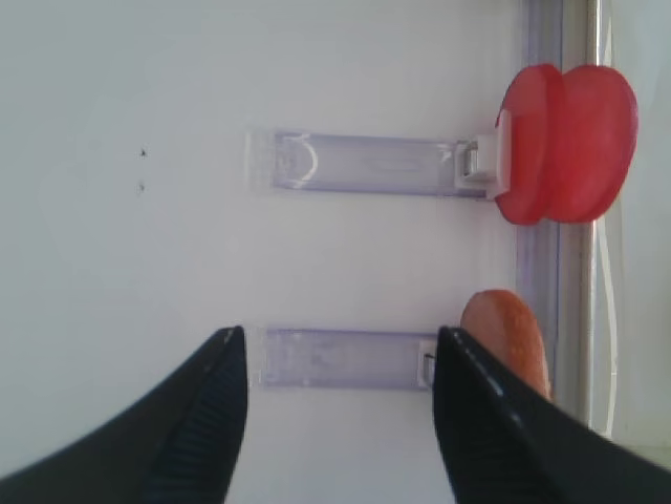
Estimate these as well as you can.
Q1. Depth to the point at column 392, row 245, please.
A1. Around 0.31 m

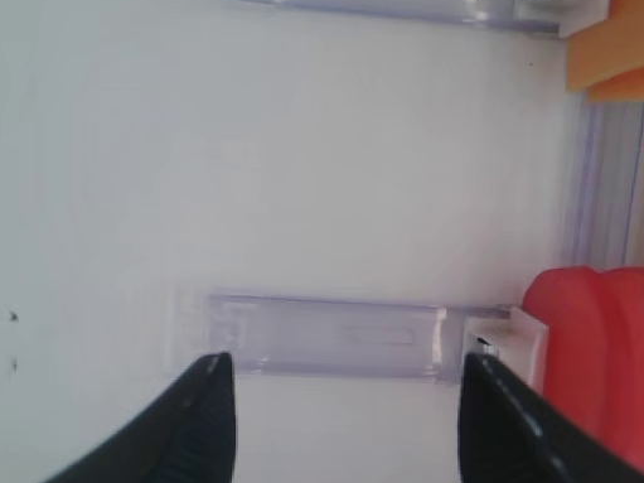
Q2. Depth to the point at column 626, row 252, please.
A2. Around 0.27 m

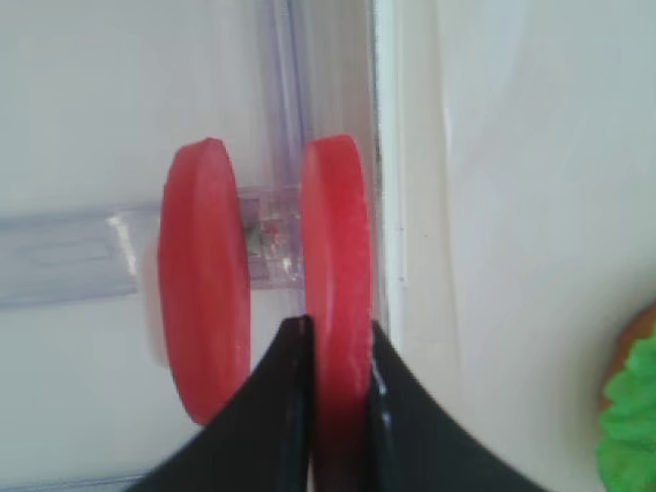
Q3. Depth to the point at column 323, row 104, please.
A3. Around 0.19 m

